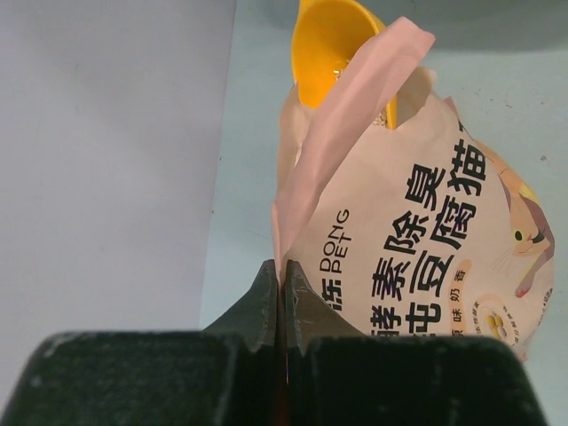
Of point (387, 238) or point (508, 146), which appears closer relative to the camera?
point (387, 238)

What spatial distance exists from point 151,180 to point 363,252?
0.42m

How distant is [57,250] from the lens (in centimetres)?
42.6

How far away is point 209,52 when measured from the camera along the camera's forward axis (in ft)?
1.75

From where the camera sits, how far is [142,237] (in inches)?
20.12

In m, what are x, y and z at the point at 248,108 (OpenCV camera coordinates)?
(-0.068, -0.167, 0.545)

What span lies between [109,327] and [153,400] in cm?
55.1

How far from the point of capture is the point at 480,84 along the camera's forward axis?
1.101ft

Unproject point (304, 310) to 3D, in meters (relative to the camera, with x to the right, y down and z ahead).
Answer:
(0.003, 0.023, 0.082)

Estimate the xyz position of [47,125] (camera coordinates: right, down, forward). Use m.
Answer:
(-0.283, -0.103, 0.393)

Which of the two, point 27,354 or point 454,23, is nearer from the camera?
point 454,23

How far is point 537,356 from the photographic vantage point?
0.31 meters

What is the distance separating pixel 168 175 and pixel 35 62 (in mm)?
206

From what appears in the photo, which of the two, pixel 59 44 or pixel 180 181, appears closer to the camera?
pixel 59 44

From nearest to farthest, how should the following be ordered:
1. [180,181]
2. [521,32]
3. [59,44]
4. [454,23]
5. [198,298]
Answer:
1. [521,32]
2. [454,23]
3. [59,44]
4. [180,181]
5. [198,298]

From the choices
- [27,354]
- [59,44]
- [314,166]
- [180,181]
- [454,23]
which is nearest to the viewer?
[314,166]

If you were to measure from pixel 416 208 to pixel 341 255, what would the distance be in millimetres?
49

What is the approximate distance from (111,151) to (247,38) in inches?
10.79

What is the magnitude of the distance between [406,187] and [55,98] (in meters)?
0.42

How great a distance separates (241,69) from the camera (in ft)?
1.83

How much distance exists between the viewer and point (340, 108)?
110 millimetres

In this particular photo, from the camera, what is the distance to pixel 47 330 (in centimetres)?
43.5

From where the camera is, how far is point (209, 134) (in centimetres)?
56.4
